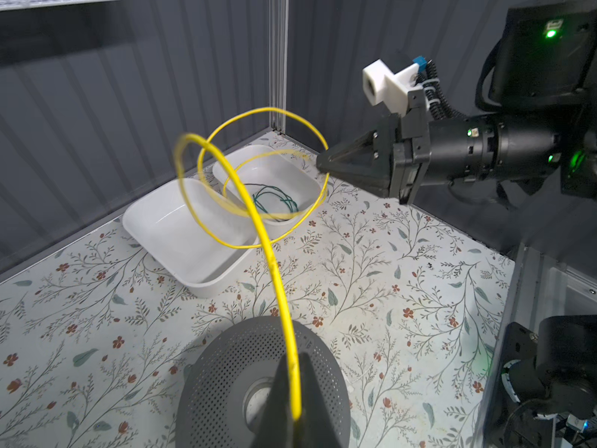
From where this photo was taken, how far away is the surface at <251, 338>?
33.8 centimeters.
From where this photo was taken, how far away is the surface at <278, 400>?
7.1 centimeters.
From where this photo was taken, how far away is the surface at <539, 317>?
46.6 centimeters.
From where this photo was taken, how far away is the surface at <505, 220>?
57.6 centimeters.
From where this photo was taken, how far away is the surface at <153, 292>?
43.8 centimeters.
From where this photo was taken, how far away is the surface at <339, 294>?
46.3 centimeters.
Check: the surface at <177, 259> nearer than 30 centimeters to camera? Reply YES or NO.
NO.
